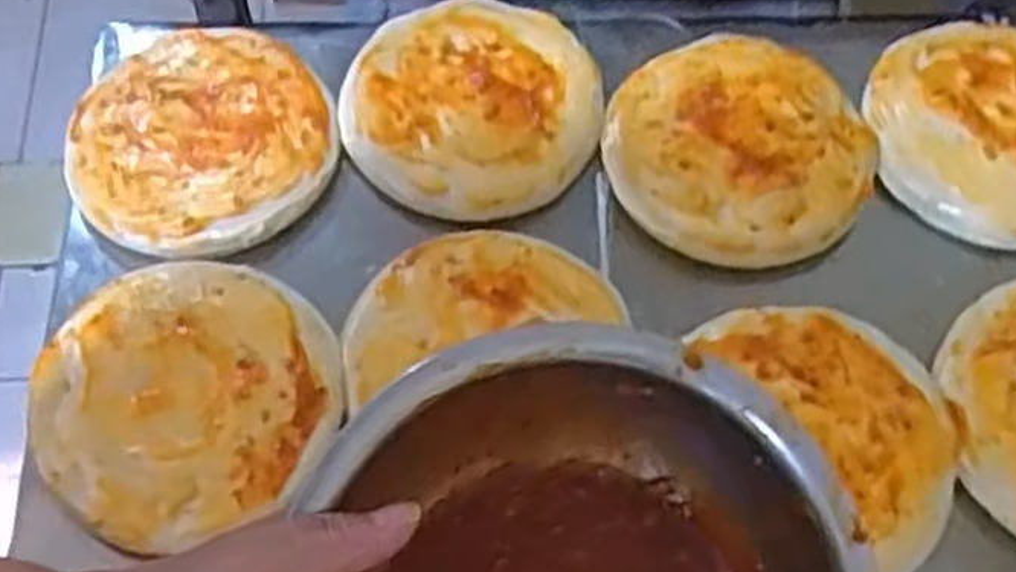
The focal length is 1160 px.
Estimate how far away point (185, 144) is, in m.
0.645
